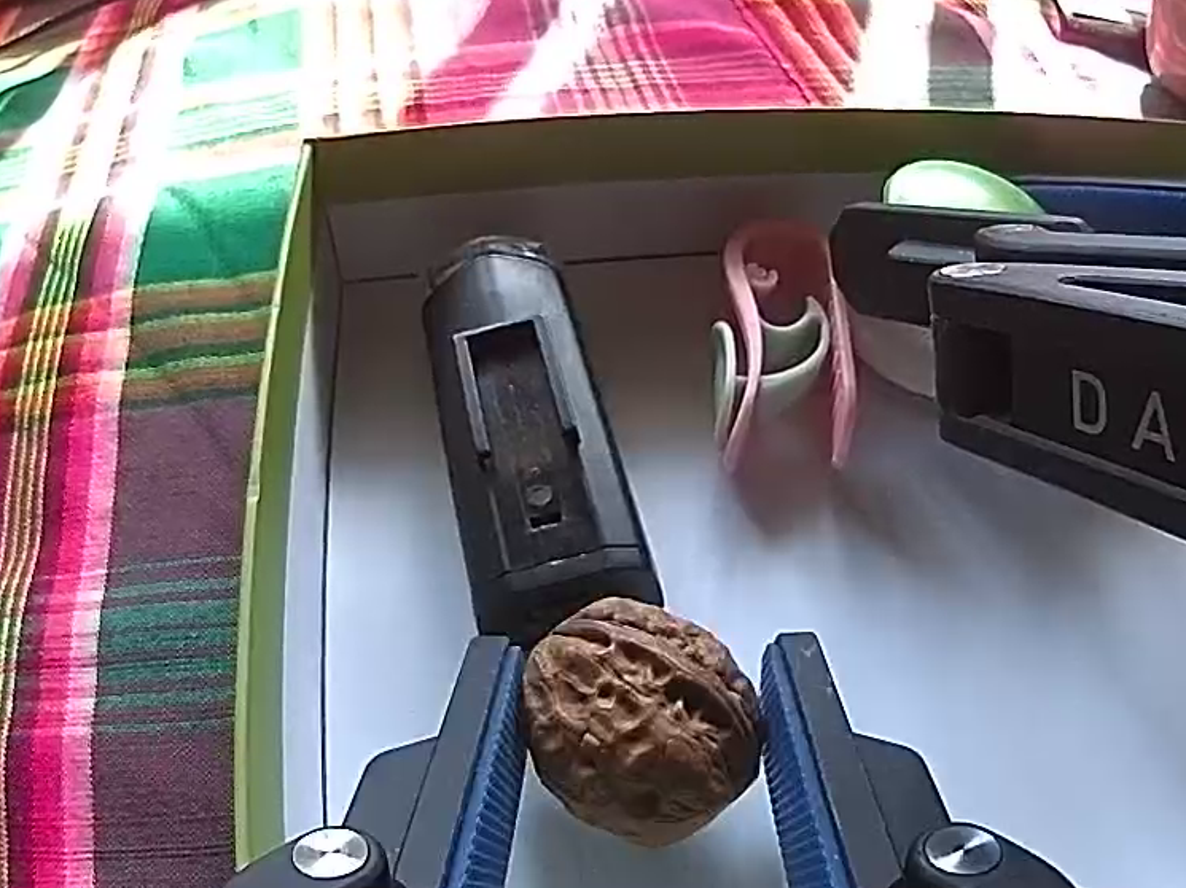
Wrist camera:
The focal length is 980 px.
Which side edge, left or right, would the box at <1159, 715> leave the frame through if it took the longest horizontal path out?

left

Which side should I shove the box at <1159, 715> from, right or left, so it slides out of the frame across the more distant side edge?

right

